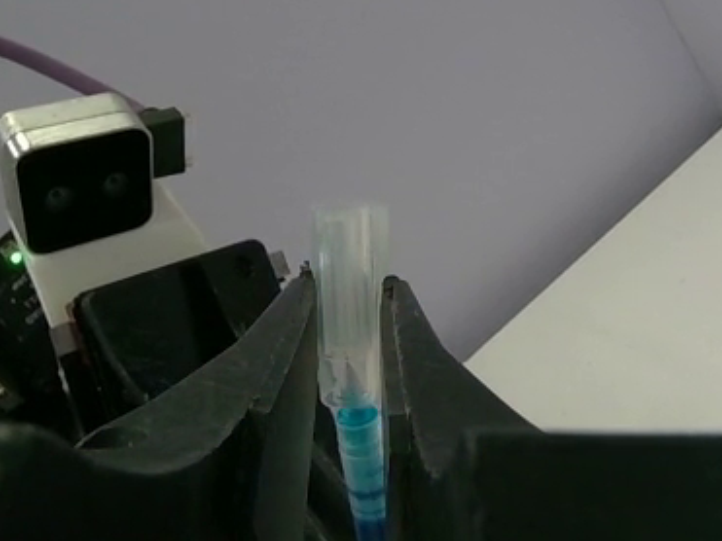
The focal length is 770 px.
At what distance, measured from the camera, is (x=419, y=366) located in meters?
0.099

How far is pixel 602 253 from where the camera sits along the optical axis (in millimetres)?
816

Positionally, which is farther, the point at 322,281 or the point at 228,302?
the point at 228,302

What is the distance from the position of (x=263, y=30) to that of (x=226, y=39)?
0.124 feet

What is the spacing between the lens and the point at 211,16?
2.340 feet

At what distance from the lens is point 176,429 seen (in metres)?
0.079

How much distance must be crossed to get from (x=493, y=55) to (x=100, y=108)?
64.2 cm

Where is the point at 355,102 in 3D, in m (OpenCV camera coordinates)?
(-0.006, -0.173, 0.774)

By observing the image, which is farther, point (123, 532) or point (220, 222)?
point (220, 222)

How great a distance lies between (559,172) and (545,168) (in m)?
0.018

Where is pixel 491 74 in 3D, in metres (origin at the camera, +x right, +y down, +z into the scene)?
(0.143, -0.214, 0.817)

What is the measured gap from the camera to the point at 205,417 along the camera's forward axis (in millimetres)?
83

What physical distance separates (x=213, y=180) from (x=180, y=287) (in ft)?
1.726

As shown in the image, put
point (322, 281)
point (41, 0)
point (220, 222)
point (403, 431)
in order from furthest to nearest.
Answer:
1. point (220, 222)
2. point (41, 0)
3. point (322, 281)
4. point (403, 431)

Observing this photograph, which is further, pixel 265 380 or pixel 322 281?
pixel 322 281

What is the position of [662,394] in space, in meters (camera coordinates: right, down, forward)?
(0.236, 0.096, 0.601)

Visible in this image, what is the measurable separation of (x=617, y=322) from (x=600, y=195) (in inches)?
8.95

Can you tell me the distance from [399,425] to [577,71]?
2.759ft

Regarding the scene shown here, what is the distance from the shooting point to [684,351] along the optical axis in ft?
2.040

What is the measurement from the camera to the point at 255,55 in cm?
73.4

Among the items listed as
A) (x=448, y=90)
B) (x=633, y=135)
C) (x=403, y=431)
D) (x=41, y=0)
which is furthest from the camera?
(x=633, y=135)

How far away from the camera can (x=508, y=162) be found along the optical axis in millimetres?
842

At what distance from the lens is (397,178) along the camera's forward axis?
804mm
